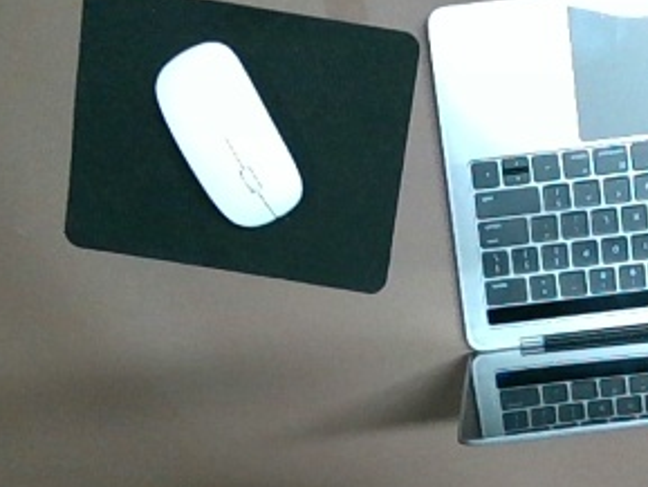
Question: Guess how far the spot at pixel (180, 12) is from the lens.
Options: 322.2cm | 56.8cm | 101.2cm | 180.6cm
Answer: 56.8cm

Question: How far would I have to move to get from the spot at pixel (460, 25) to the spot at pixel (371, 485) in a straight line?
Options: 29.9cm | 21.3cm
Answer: 29.9cm

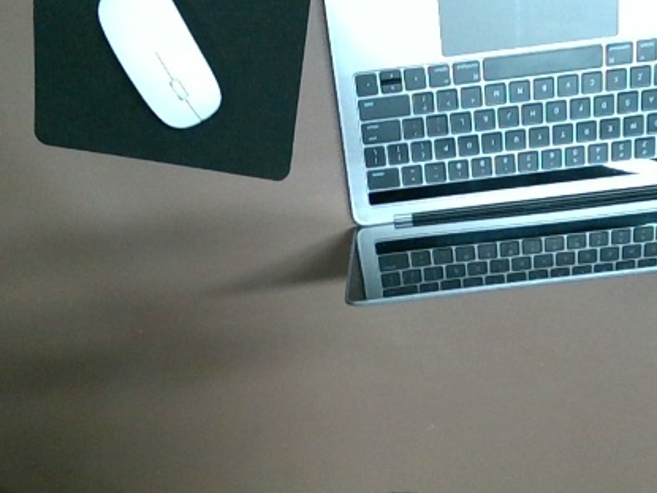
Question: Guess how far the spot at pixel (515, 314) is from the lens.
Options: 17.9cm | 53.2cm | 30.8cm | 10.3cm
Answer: 53.2cm

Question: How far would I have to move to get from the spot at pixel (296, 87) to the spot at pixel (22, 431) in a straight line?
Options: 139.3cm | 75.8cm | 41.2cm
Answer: 41.2cm

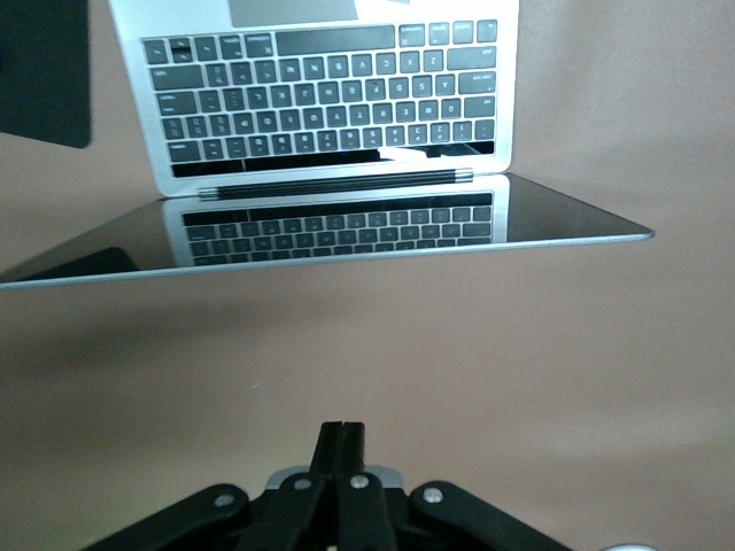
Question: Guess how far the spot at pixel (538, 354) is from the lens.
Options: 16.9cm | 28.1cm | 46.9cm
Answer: 46.9cm

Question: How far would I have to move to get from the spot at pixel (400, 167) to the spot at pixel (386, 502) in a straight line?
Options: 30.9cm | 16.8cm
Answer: 30.9cm

